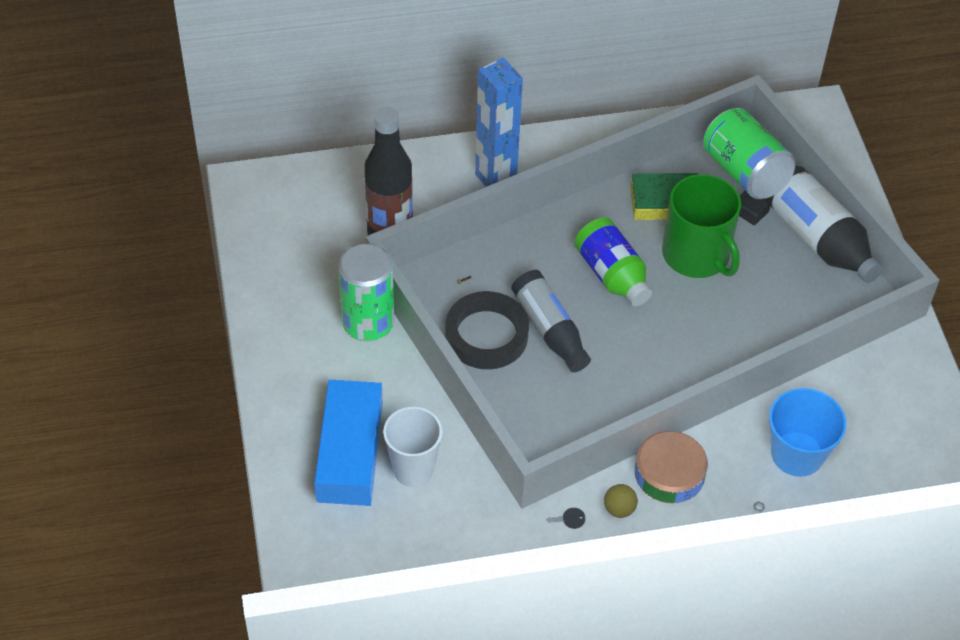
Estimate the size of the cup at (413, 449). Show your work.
True span ≈ 9.5 cm
Endpoints: (413, 407), (413, 486)
Span in pixels = 486 - 407 = 79 px
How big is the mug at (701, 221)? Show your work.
True span ≈ 13.3 cm
Endpoints: (700, 277), (702, 174)
Span in pixels = √((702 - 700)² + (277 - 174)²) = 103 px
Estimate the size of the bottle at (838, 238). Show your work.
True span ≈ 17.1 cm
Endpoints: (786, 186), (877, 277)
Span in pixels = √((877 - 786)² + (277 - 186)²) = 129 px
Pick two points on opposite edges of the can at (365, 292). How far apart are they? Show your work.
True span ≈ 6.5 cm
Endpoints: (340, 293), (393, 291)
Span in pixels = √((393 - 340)² + (293 - 291)²) = 53 px
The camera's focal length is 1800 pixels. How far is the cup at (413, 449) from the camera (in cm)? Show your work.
Distance from the camera = focal length · true span / span in pixels = 1800 · 9.5 / 79 = 216.5 cm
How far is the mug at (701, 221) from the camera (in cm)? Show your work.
Distance from the camera = focal length · true span / span in pixels = 1800 · 13.3 / 103 = 232.4 cm
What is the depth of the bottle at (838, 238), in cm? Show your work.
Distance from the camera = focal length · true span / span in pixels = 1800 · 17.1 / 129 = 238.6 cm
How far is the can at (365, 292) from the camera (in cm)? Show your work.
Distance from the camera = focal length · true span / span in pixels = 1800 · 6.5 / 53 = 220.8 cm
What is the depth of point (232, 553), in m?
2.84
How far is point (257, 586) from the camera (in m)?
2.81
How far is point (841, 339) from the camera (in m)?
2.23
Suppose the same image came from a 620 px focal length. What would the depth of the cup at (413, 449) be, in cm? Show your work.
Distance from the camera = focal length · true span / span in pixels = 620 · 9.5 / 79 = 74.6 cm
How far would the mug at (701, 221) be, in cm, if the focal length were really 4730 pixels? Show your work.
Distance from the camera = focal length · true span / span in pixels = 4730 · 13.3 / 103 = 610.8 cm
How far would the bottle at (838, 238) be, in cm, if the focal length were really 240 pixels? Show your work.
Distance from the camera = focal length · true span / span in pixels = 240 · 17.1 / 129 = 31.8 cm
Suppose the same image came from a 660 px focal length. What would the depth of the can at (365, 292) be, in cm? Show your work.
Distance from the camera = focal length · true span / span in pixels = 660 · 6.5 / 53 = 80.9 cm
